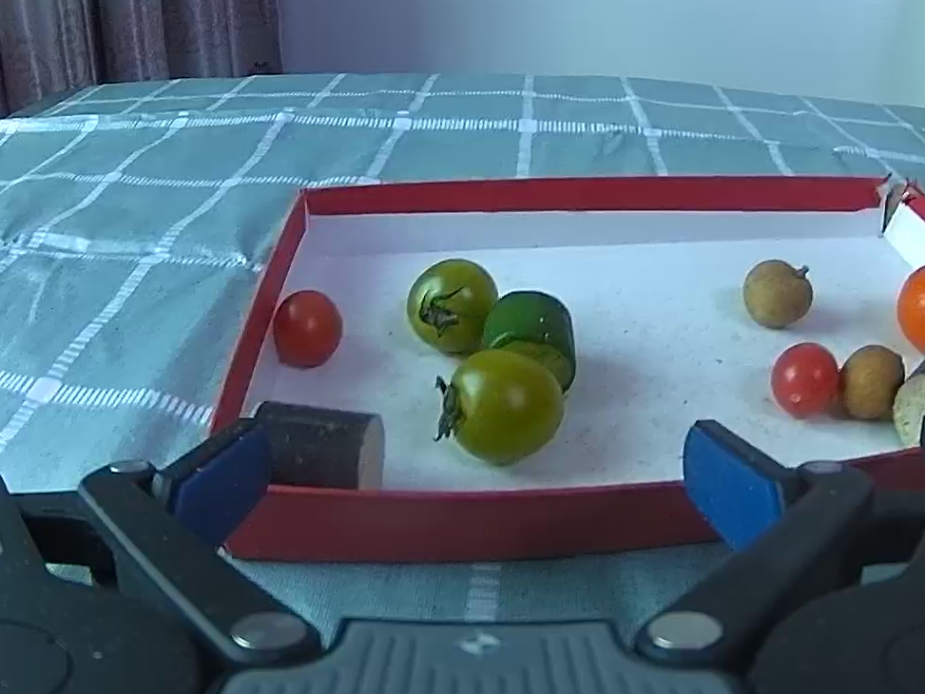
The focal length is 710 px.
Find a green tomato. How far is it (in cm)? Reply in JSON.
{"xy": [500, 402], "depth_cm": 20.8}
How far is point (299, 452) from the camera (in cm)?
18.0
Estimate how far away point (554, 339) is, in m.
0.233
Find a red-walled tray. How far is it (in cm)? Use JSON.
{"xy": [648, 260], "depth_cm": 33.2}
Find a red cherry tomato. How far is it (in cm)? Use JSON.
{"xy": [305, 329], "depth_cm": 25.5}
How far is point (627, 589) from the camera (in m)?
0.176
